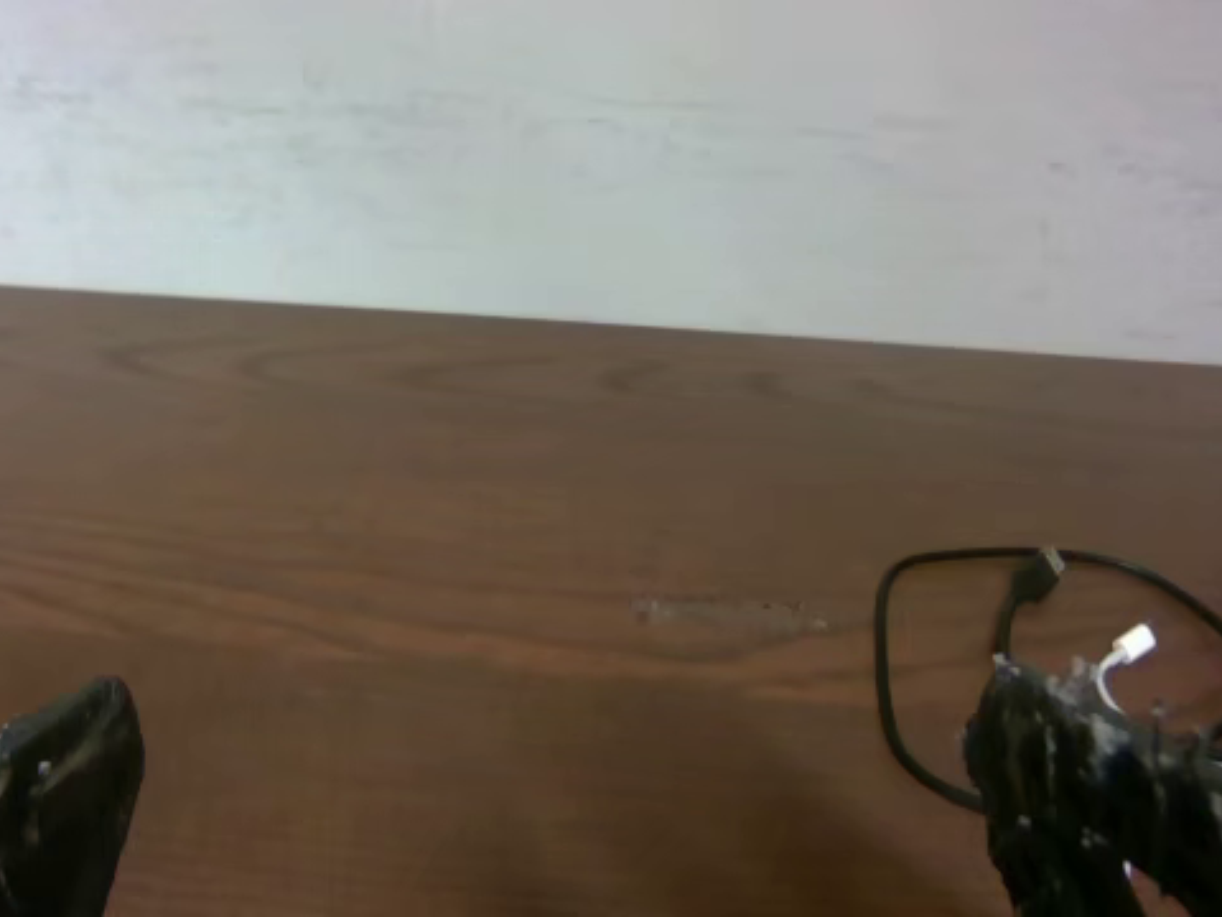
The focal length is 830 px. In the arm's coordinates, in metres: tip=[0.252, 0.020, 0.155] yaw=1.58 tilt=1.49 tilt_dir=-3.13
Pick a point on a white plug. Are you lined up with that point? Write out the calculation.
White plug: pixel (1123, 648)
Spot straight below the gripper: below the picture
Gap right in the picture ≈ 0.244 m
Gap up in the picture ≈ 0.196 m
Picture right, in the arm's axes = (cos(yaw), sin(yaw)) = (cos(1.58), sin(1.58)) = (-0.009, 1.000)
Picture up, in the arm's axes = (-sin(yaw), cos(yaw)) = (-1.000, -0.009)
Move = gap right × picture right + gap up × picture up = 0.244 × (-0.009, 1.000) + 0.196 × (-1.000, -0.009) = (-0.198, 0.242) m
New position = tip + move = (0.252, 0.020) + (-0.198, 0.242) = (0.054, 0.262) m
Distance to move = √((-0.198)² + 0.242²) = 0.313 m
Lined up (within 0.02 m)? 0.313 ≥ 0.02, so no
